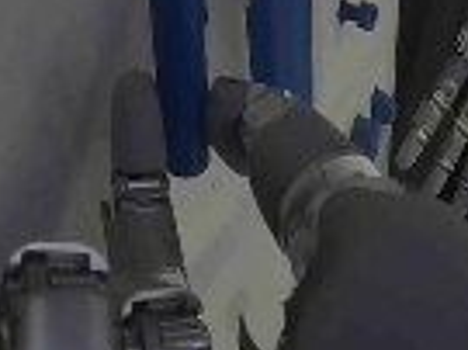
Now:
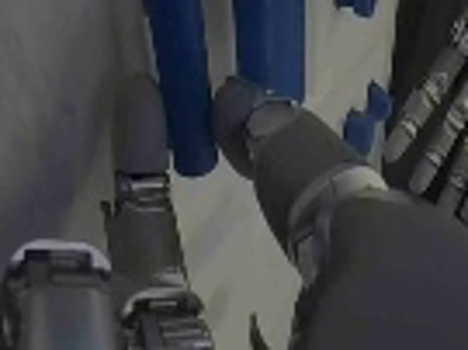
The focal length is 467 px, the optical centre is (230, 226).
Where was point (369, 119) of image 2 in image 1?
[375, 124]
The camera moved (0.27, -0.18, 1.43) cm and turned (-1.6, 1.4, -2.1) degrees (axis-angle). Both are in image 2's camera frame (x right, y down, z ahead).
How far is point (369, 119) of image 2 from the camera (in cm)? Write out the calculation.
In image 1: (375, 124)
Lens distortion: too large to triangulate
Depth ≈ 29.5 cm
